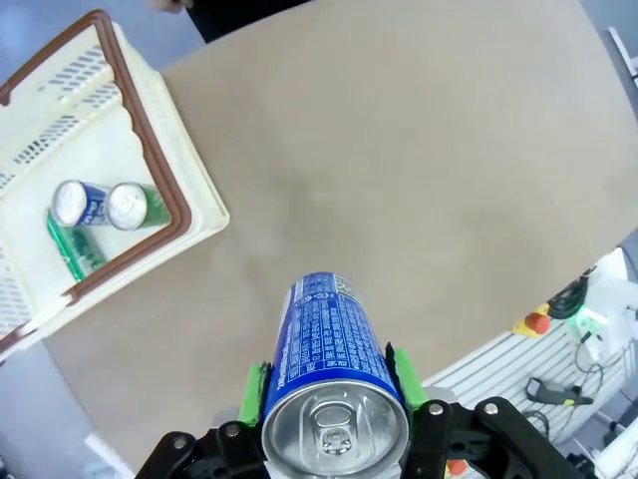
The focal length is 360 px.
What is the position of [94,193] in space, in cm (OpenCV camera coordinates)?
(-25.4, -6.0, 35.1)

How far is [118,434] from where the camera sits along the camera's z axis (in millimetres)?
489

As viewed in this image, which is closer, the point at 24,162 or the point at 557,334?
the point at 24,162

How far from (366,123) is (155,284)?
0.371 meters

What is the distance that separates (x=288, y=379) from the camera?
0.342 feet

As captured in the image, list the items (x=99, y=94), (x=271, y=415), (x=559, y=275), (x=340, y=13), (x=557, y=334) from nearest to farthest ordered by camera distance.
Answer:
(x=271, y=415)
(x=99, y=94)
(x=340, y=13)
(x=559, y=275)
(x=557, y=334)

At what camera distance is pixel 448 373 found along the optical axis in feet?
2.195

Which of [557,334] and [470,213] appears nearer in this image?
[470,213]

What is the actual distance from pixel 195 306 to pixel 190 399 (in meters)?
0.150

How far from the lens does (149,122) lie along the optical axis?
265mm

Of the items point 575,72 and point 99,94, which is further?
point 575,72

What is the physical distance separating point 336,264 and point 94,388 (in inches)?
17.45

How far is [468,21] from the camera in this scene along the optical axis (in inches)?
18.60

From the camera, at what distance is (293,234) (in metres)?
0.482

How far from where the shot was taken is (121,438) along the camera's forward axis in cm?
49.0

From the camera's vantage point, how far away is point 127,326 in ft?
1.562

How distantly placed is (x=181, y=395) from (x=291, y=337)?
0.450 m

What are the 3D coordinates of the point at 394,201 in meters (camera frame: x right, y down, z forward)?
(0.102, -0.062, 0.488)

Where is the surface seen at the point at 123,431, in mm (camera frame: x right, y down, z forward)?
(-330, 311, 490)

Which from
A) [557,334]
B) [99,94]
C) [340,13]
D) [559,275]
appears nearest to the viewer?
[99,94]

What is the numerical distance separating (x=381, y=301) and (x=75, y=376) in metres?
0.510

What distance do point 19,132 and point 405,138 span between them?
0.527 m

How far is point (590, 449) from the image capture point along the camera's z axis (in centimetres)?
65.8
